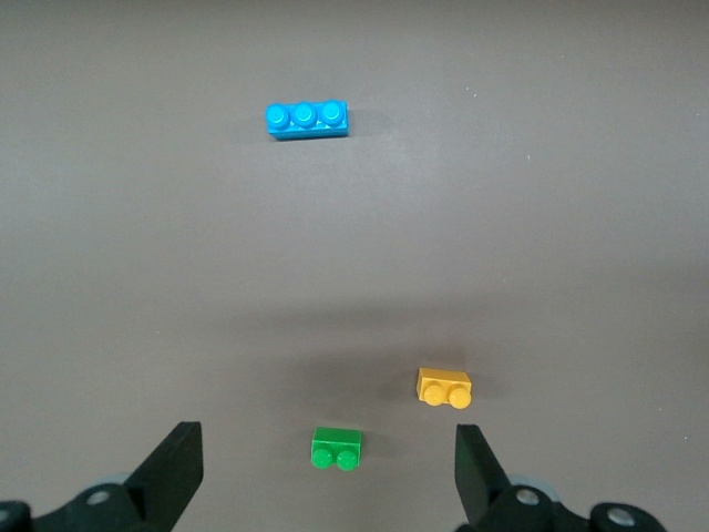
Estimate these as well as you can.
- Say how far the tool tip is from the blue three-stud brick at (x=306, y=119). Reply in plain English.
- Distance from the fingertips to the blue three-stud brick at (x=306, y=119): 394 mm.
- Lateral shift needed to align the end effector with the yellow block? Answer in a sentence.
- In the left-right direction, the yellow block is displaced from the claw by 109 mm right.
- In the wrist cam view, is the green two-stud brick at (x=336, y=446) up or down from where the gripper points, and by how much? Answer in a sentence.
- Viewed through the wrist-mounted camera, the green two-stud brick at (x=336, y=446) is displaced vertically from the gripper's boresight by 196 mm down.
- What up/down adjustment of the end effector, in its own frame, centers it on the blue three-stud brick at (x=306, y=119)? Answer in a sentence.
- For the arm to point straight at the blue three-stud brick at (x=306, y=119), its up/down shift in gripper coordinates is 203 mm up.
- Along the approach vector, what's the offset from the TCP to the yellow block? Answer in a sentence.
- The gripper's remaining advance to be level with the yellow block is 353 mm.
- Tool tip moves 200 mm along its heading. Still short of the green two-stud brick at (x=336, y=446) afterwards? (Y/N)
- Y
